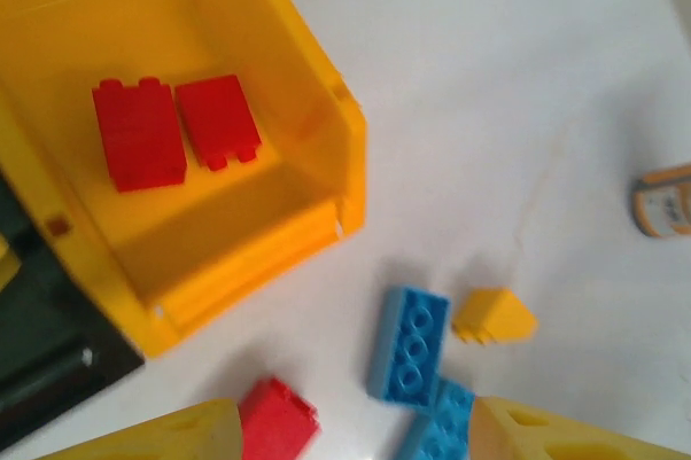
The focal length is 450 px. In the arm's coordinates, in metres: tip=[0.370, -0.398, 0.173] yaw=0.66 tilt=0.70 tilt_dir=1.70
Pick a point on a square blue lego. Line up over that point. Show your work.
Square blue lego: at (404, 372)
Going straight down, the gripper lands at: (239, 360)
Offset right in the image ≈ 0.086 m
Offset up in the image ≈ -0.008 m
Image right, in the arm's axes = (cos(yaw), sin(yaw)) = (cos(0.66), sin(0.66)) = (0.790, 0.613)
Image up, in the arm's axes = (-sin(yaw), cos(yaw)) = (-0.613, 0.790)
Move = offset right * image right + offset up * image up = 0.086 * (0.790, 0.613) + (-0.008) * (-0.613, 0.790) = (0.073, 0.046) m
Goal = tip + move = (0.370, -0.398) + (0.073, 0.046) = (0.443, -0.352) m
Length of the move = sqrt(0.073^2 + 0.046^2) = 0.086 m
Lined up already (within 0.02 m)? 0.086 >= 0.02, so no
